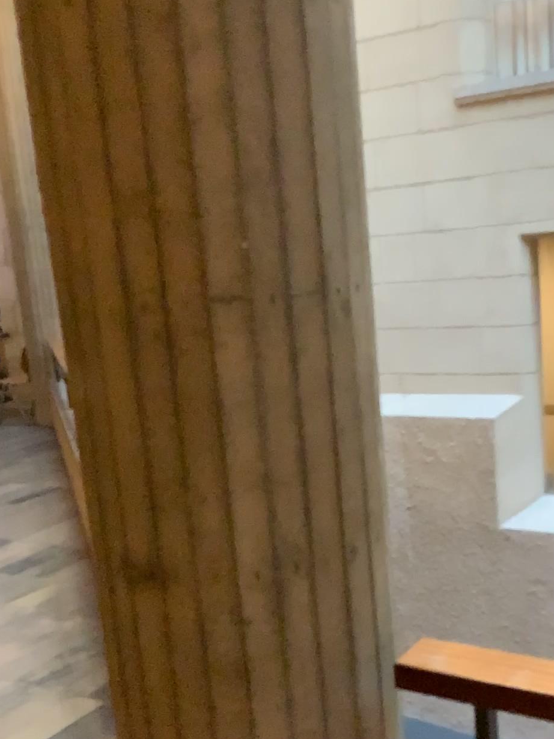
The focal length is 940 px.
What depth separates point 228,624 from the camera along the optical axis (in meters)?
1.48

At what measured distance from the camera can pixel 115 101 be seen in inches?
54.8

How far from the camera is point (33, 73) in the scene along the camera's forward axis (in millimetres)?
1485

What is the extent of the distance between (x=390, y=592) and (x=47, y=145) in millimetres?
944

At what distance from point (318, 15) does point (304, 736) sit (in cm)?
113

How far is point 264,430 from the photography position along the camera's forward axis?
1.45m

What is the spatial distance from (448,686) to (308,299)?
2.15 feet

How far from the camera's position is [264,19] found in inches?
54.7

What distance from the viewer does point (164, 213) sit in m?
1.39

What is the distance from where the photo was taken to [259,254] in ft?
4.66

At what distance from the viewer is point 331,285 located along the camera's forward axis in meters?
1.49

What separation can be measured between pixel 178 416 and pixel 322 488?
0.26 meters

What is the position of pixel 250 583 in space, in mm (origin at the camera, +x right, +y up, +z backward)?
(-42, -336, -1469)

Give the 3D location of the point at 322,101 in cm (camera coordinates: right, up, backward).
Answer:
(7, 41, -146)

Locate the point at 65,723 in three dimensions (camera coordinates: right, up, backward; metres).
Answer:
(-0.74, -1.24, -3.28)

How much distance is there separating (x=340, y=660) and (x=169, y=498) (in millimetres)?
399

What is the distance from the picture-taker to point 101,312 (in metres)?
1.47

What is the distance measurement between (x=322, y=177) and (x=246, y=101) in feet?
0.54
